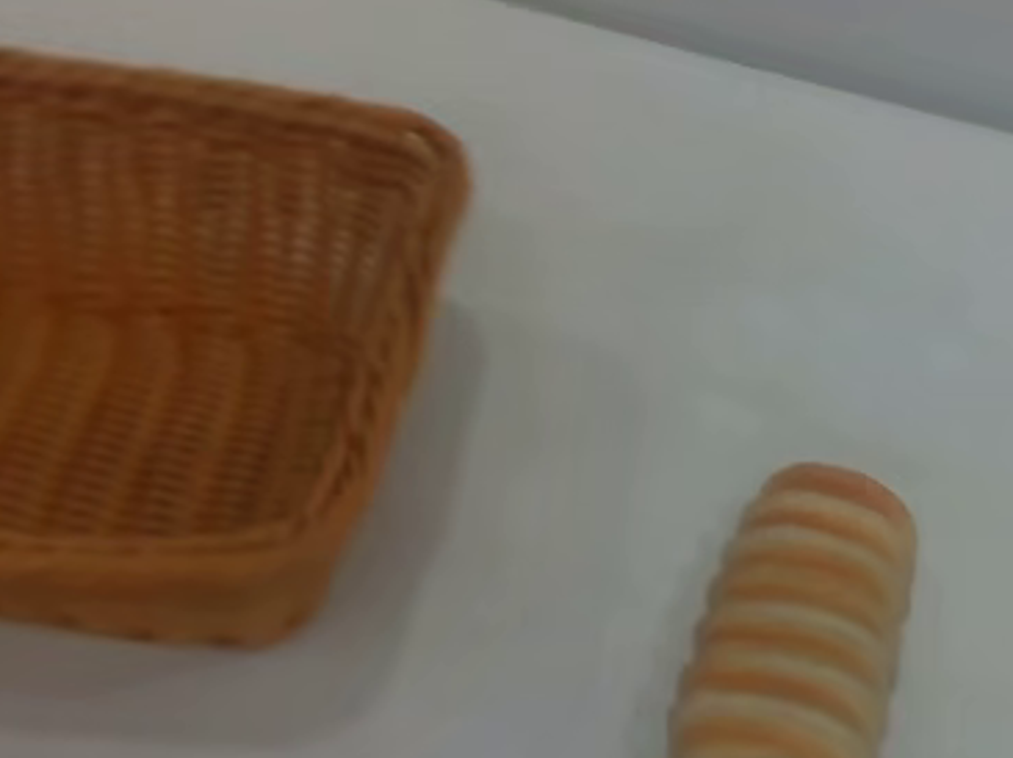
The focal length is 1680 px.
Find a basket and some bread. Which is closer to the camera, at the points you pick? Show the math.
Basket: at (78, 330), depth ≈ 60.7 cm
Bread: at (795, 662), depth ≈ 50.6 cm
Compare the depths: 50.6 < 60.7
Answer: bread
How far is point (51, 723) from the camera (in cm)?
51.7
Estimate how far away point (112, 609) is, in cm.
49.1
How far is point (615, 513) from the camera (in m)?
0.588
